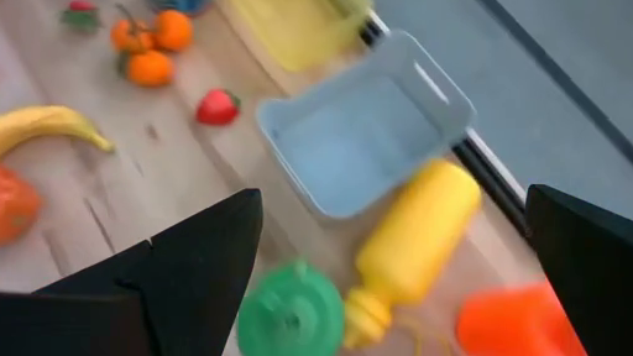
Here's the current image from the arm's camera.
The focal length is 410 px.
the yellow bottle at (409,246) vertical alignment error from the gripper axis, hand camera (centimeters; count down as positive) = 16.0
the orange at (173,36) forward distance from tips along the approach axis (centimeters) = 36.5
fingertip move to the green bottle at (291,318) (L/R, U/D, F/B) (centimeters; positive means right and down and forward) = (-5.0, 10.5, 6.9)
measured fingertip distance to the banana at (30,122) (centimeters) = 43.6
sideways and up-down end effector shift to the orange at (173,36) (centimeters; positive means right and down) = (-22.6, -0.8)
